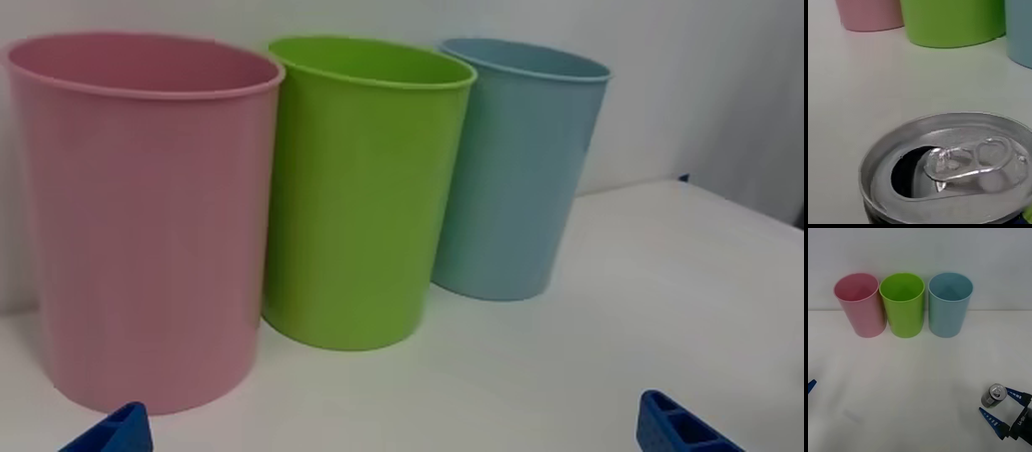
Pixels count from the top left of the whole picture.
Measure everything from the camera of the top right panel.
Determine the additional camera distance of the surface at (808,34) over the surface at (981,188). The surface at (808,34) sits 53.9 cm further back.
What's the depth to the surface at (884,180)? Around 9.7 cm.
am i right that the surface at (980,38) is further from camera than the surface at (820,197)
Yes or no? yes
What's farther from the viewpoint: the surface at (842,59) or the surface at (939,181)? The surface at (842,59) is further away.
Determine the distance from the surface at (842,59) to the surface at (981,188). About 43.5 cm, straight-line.
